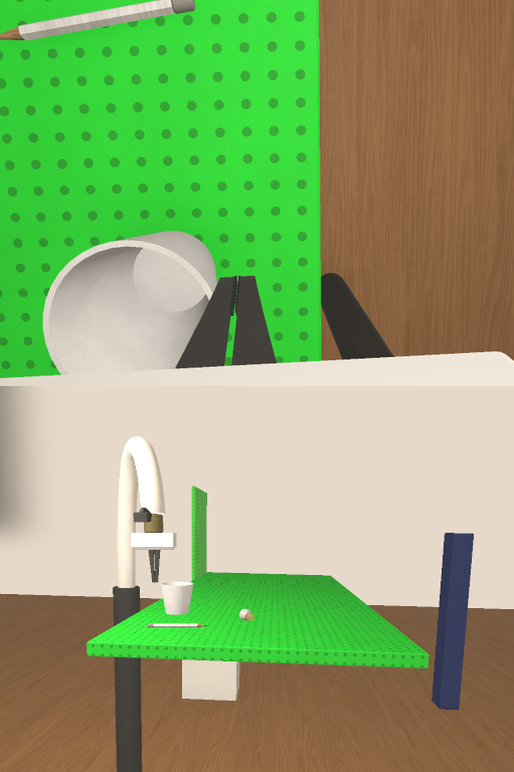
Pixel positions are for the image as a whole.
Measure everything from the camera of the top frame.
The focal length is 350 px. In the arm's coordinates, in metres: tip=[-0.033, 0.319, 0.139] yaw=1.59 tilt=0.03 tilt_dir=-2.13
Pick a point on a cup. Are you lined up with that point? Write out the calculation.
Cup: at (128, 304)
Where the gripper would land: (246, 236)
Offset right in the picture ~ -0.079 m
Offset up in the picture ~ -0.037 m
Picture right, in the arm's axes = (cos(yaw), sin(yaw)) = (cos(1.59), sin(1.59)) = (-0.019, 1.000)
Picture up, in the arm's axes = (-sin(yaw), cos(yaw)) = (-1.000, -0.019)
Move = offset right * picture right + offset up * picture up = -0.079 * (-0.019, 1.000) + (-0.037) * (-1.000, -0.019) = (0.039, -0.078) m
Goal = tip + move = (-0.033, 0.319) + (0.039, -0.078) = (0.006, 0.241) m
Length of the move = sqrt(0.039**2 + (-0.078)**2) = 0.087 m
Lined up (within 0.02 m)? 0.087 >= 0.02, so no
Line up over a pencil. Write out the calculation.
Pencil: at (98, 20)
Where the gripper would land: (246, 236)
Offset right in the picture ~ -0.085 m
Offset up in the picture ~ 0.145 m
Picture right, in the arm's axes = (cos(yaw), sin(yaw)) = (cos(1.59), sin(1.59)) = (-0.019, 1.000)
Picture up, in the arm's axes = (-sin(yaw), cos(yaw)) = (-1.000, -0.019)
Move = offset right * picture right + offset up * picture up = -0.085 * (-0.019, 1.000) + 0.145 * (-1.000, -0.019) = (-0.143, -0.088) m
Goal = tip + move = (-0.033, 0.319) + (-0.143, -0.088) = (-0.176, 0.231) m
Length of the move = sqrt((-0.143)**2 + (-0.088)**2) = 0.168 m
Lined up before the move (within 0.02 m)? 0.168 >= 0.02, so no
